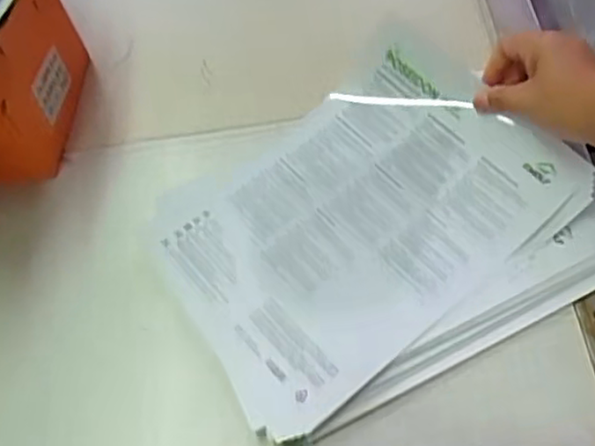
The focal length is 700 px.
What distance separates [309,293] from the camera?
1.641 ft

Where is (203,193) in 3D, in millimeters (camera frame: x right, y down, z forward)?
(-72, -24, 557)

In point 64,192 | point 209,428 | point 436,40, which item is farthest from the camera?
point 436,40

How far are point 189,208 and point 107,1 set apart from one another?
0.36m

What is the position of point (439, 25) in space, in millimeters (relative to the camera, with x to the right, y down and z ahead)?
(167, -230, 797)

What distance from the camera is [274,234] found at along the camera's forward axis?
0.53 meters

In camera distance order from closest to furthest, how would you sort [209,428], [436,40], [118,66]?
1. [209,428]
2. [118,66]
3. [436,40]

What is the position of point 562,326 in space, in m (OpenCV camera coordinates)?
(0.185, 0.072, 0.466)

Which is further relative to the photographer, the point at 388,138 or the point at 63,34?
the point at 63,34

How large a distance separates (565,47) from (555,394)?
24.0cm

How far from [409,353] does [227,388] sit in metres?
0.12

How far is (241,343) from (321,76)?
1.573ft

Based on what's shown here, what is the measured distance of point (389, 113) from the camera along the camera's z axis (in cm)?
55.9

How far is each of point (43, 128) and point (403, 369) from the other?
1.130 ft

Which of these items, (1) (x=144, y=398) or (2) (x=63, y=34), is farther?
(2) (x=63, y=34)

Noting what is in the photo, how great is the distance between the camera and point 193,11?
0.83 metres

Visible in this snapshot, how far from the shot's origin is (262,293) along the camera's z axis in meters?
0.51

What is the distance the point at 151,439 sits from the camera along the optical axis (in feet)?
1.53

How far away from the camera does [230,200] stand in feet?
1.81

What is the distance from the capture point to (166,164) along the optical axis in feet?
1.88

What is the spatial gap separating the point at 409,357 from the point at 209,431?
0.14 meters

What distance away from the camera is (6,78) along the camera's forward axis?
0.54 m

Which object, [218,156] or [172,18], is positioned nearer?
[218,156]
